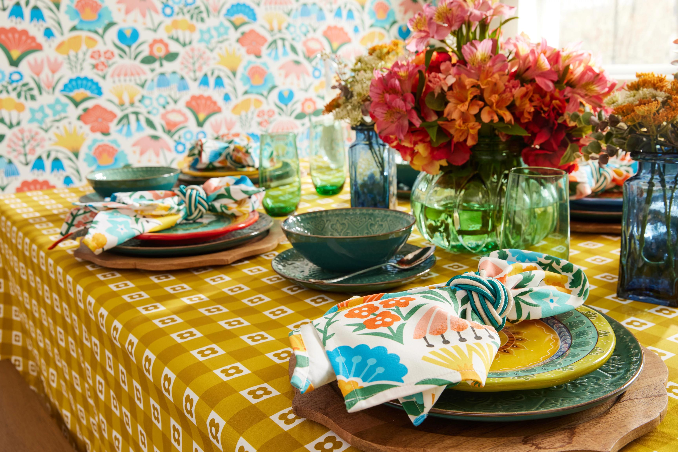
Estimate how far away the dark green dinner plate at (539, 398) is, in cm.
45.0
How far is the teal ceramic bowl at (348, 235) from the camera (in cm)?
82.2
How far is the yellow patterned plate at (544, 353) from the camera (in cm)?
51.6
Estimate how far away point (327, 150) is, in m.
1.468
